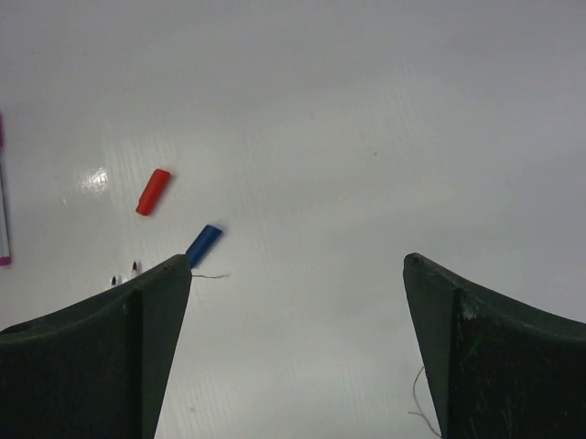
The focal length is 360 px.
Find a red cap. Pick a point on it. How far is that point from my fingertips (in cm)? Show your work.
Where the fingertips would meet: pixel (296, 262), depth ≈ 15.0 cm
Red cap: pixel (159, 178), depth ≈ 29.4 cm
Forward = object depth - fingertip depth = 29.4 - 15.0 = 14.4 cm
Right of the fingertips ≈ -11.3 cm
Down from the fingertips ≈ -5.3 cm
Distance = √(forward² + right² + down²) = √(14.4² + (-11.3)² + (-5.3)²) = 19.1 cm
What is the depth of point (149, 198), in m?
0.29
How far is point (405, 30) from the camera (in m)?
0.29
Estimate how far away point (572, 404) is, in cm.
6.1
